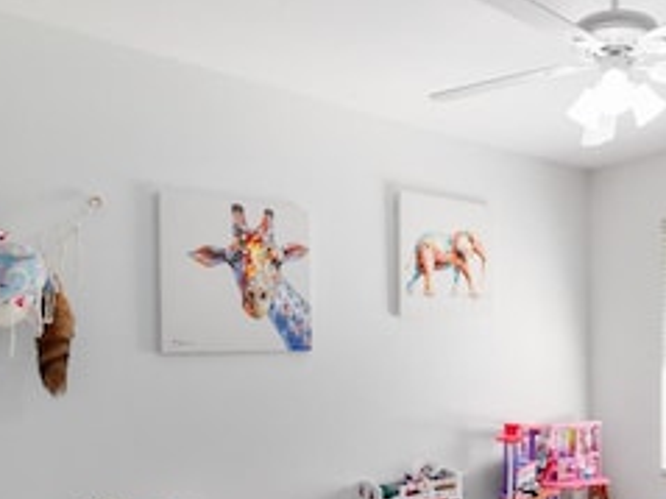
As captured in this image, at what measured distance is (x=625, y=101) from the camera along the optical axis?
7.74ft

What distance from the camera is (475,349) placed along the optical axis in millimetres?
4029

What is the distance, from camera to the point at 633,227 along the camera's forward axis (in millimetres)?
4310

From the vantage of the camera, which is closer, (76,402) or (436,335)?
(76,402)

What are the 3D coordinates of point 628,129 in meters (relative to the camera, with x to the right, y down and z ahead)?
(1.57, -0.65, 3.82)

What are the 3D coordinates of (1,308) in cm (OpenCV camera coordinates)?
(-96, 20, 263)

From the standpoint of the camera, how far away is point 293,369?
3.51 meters

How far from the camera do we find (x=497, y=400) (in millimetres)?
4083

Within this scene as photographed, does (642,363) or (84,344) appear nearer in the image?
(84,344)

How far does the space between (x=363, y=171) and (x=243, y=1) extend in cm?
119

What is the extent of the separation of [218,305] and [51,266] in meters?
0.61

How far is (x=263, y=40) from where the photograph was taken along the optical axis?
3.09 metres

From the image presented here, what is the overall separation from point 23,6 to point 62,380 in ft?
4.21

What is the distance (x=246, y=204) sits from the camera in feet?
11.4

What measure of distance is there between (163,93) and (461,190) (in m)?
1.56

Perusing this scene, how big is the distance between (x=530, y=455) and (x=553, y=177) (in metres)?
1.71

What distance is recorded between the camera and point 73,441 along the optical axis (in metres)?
3.03

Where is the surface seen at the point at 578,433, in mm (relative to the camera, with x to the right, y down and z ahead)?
(1433, 1077, 4107)

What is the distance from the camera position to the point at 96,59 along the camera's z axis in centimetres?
324

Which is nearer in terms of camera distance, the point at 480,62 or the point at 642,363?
the point at 480,62

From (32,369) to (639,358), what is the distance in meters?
3.10
